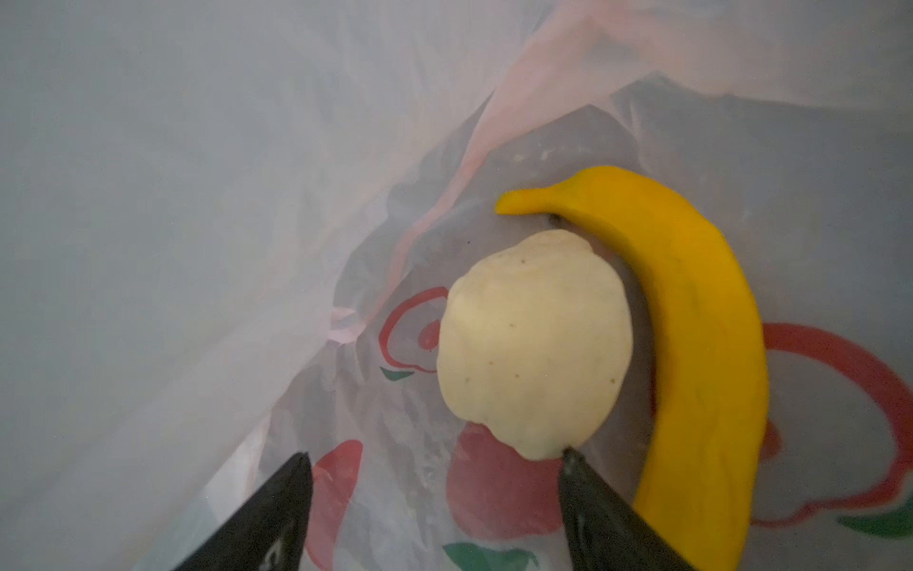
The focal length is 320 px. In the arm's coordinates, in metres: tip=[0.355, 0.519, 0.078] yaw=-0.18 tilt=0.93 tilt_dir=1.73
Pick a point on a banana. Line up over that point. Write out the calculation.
Banana: pixel (692, 346)
Spot straight below the gripper: (487, 452)
Offset right in the image ≈ 0.080 m
Offset up in the image ≈ 0.033 m
Image right, in the arm's axes = (cos(yaw), sin(yaw)) = (cos(-0.18), sin(-0.18)) = (0.984, -0.179)
Image up, in the arm's axes = (-sin(yaw), cos(yaw)) = (0.179, 0.984)
Move = offset right × image right + offset up × image up = 0.080 × (0.984, -0.179) + 0.033 × (0.179, 0.984) = (0.085, 0.018) m
New position = tip + move = (0.355, 0.519) + (0.085, 0.018) = (0.440, 0.537) m
Length of the move = √(0.085² + 0.018²) = 0.087 m
Already lined up (within 0.02 m)? 0.087 ≥ 0.02, so no
